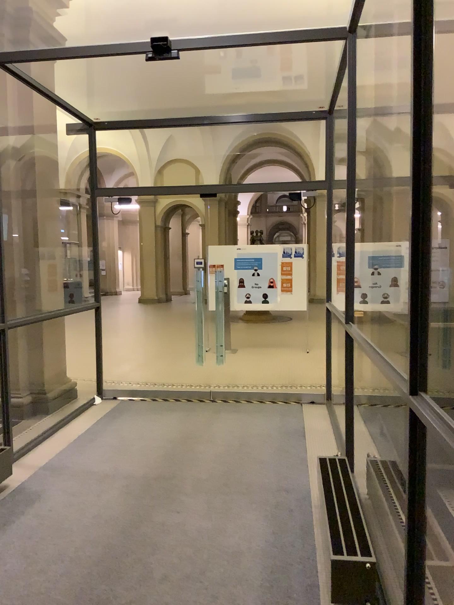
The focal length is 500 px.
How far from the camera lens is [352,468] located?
3.15m

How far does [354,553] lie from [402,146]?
13.0 ft

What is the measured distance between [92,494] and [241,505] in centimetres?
104

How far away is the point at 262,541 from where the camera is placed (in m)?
2.86

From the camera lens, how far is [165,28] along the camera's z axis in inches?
140

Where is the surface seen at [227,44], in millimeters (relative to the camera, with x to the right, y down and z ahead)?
(7, -1853, 3707)

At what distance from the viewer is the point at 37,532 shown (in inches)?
118

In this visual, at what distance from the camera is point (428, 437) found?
1.75 metres

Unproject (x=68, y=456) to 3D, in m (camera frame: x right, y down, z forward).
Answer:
(-1.29, 1.32, 4.12)

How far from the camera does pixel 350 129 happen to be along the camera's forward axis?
358cm

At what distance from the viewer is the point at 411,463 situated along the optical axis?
1.77 meters

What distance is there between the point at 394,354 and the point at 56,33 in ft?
10.3

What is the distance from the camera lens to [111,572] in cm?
260

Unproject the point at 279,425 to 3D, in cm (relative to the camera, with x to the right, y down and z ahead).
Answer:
(51, 125, 483)

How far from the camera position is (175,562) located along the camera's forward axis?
8.78ft
